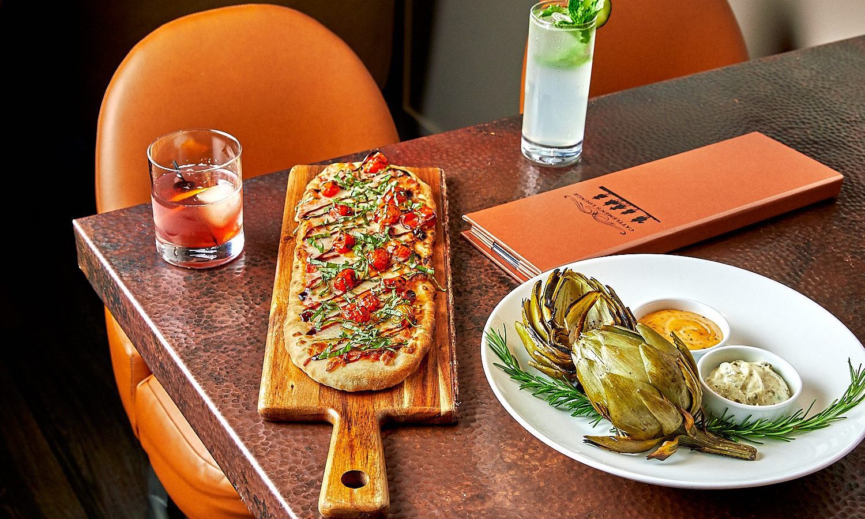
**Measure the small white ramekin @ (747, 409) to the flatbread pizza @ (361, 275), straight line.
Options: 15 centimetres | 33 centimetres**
33 centimetres

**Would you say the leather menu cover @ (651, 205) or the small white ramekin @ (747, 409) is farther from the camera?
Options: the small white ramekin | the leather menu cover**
the leather menu cover

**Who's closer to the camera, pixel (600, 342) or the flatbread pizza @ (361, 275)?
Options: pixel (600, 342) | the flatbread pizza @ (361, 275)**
pixel (600, 342)

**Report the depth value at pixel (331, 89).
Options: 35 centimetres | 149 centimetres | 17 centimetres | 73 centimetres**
149 centimetres

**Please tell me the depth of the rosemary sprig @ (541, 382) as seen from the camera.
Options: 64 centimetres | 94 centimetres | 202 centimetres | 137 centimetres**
94 centimetres

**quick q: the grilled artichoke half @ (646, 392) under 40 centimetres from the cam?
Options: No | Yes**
No

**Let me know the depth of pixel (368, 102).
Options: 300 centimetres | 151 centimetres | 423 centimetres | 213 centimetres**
151 centimetres

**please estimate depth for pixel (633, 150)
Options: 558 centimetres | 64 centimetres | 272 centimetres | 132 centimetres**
132 centimetres

